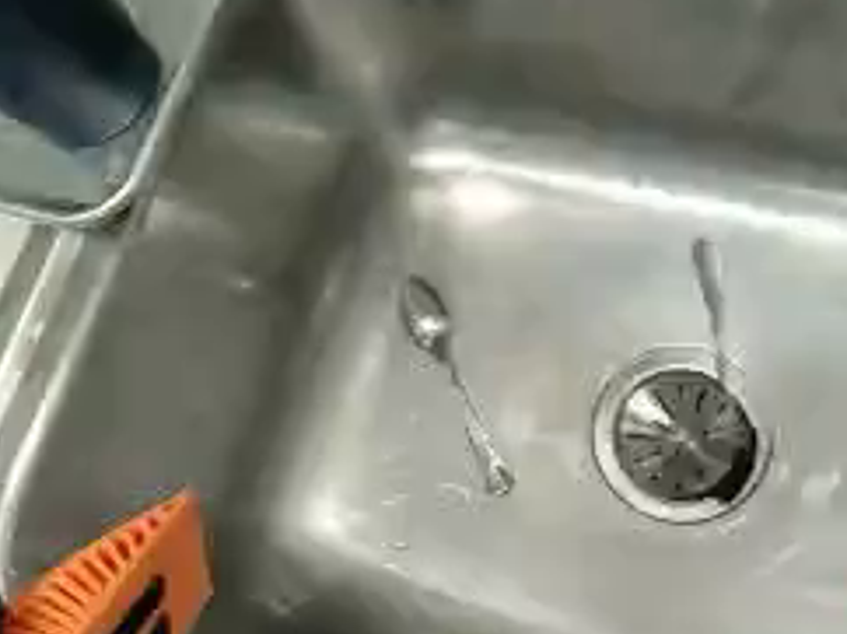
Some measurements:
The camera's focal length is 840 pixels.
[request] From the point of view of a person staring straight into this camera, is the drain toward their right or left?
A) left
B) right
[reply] A)
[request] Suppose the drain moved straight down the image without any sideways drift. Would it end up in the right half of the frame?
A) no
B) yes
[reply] B)
